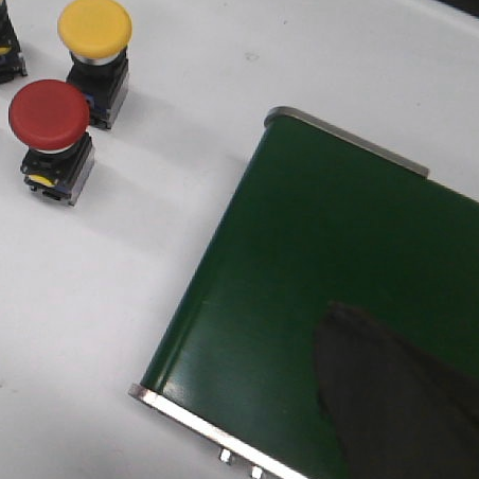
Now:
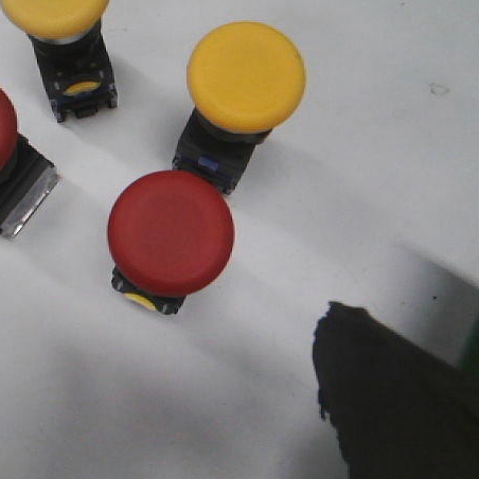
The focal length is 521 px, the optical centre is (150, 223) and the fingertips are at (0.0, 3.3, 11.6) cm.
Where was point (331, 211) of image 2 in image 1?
[181, 136]
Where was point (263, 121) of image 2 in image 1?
[107, 50]
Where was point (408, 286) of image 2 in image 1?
[234, 181]
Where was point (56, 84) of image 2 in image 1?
out of view
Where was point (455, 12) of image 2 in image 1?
[261, 7]
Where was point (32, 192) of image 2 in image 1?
out of view
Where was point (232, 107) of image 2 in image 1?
[86, 43]
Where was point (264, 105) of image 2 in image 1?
[106, 40]
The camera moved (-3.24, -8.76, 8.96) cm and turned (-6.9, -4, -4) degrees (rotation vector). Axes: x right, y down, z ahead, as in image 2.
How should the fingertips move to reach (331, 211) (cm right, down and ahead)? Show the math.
In image 1: (181, 136)
Lens distortion: small
Without the rotation = (181, 136) rotated by (6.9, 4, 4) degrees = (228, 73)
Parallax in y = 73 - 211 = -138 px
Pixels from centre = 73 - 223 = -150 px
Depth = (focal length * move down - pixels from centre * move ahead) / parallax = (521 * (-8.76) - (-150) * 8.96) / (-138) = (-4563.96 - (-1344)) / (-138) = -3219.96 / (-138) = 23.3 cm
Right of the camera = (x - centre x) * depth / focal length = (331 - 150) * 23.3 / 521 = 8.1 cm
Down from the camera = (y - centre y) * depth / focal length = (211 - 223) * 23.3 / 521 = -0.5 cm
Offset = (right, down, depth) - fingertips = (8.1, -0.5, 23.3) - (0.0, 3.3, 11.6) = (8.1, -3.8, 11.7) cm
Between the fingers? no
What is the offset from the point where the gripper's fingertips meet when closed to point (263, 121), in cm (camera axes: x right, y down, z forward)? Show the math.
In image 1: (107, 50)
Lens distortion: small
Without the rotation = (107, 50) rotated by (6.9, 4, 4) degrees = (157, -24)
Parallax in y = -24 - 121 = -145 px
Pixels from centre = -24 - 223 = -247 px
Depth = (focal length * move down - pixels from centre * move ahead) / parallax = (521 * (-8.76) - (-247) * 8.96) / (-145) = (-4563.96 - (-2213.12)) / (-145) = -2350.84 / (-145) = 16.2 cm
Right of the camera = (x - centre x) * depth / focal length = (263 - 150) * 16.2 / 521 = 3.5 cm
Down from the camera = (y - centre y) * depth / focal length = (121 - 223) * 16.2 / 521 = -3.2 cm
Offset = (right, down, depth) - fingertips = (3.5, -3.2, 16.2) - (0.0, 3.3, 11.6) = (3.5, -6.5, 4.6) cm
Between the fingers? no
